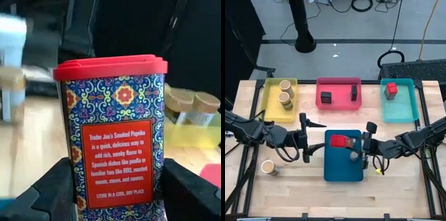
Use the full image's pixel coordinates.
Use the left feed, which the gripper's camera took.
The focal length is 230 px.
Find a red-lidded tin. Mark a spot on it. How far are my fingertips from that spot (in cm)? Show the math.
Where the fingertips would meet: at (118, 166), depth ~ 10.9 cm
Red-lidded tin: at (112, 144), depth ~ 9.1 cm
Forward = object depth - fingertip depth = 9.1 - 10.9 = -1.8 cm
Right of the fingertips ~ -0.4 cm
Down from the fingertips ~ -1.2 cm
Straight-line distance = sqrt(forward**2 + right**2 + down**2) = sqrt((-1.8)**2 + (-0.4)**2 + (-1.2)**2) = 2.2 cm
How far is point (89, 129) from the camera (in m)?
0.090
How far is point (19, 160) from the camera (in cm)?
40.5
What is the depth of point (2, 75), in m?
0.414
